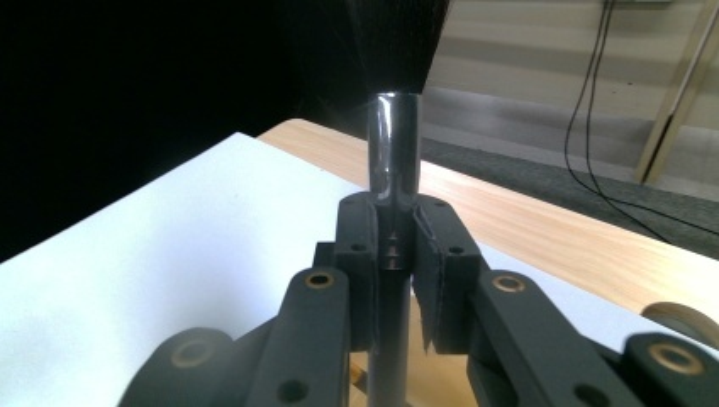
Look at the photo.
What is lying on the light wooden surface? A flat white sheet
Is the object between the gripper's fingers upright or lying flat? Upright
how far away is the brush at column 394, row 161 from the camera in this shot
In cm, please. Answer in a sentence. From the viewpoint of this photo, the brush at column 394, row 161 is 8.1cm away.
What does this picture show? A dark robot gripper holds a brush with a shiny metal collar and black bristles above a light wooden table with a flat white sheet on it.
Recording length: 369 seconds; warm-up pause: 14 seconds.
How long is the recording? The recording is 369 seconds long.
